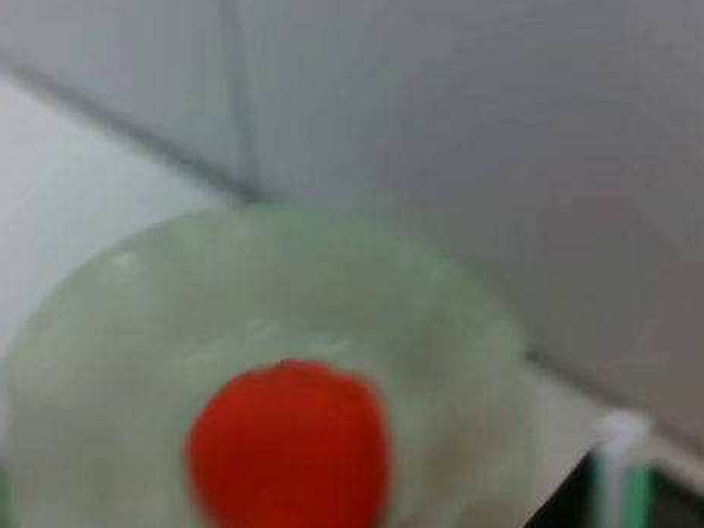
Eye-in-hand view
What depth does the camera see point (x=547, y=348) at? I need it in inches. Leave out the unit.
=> 17.7
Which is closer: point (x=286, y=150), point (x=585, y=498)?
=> point (x=585, y=498)
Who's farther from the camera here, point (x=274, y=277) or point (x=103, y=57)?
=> point (x=103, y=57)
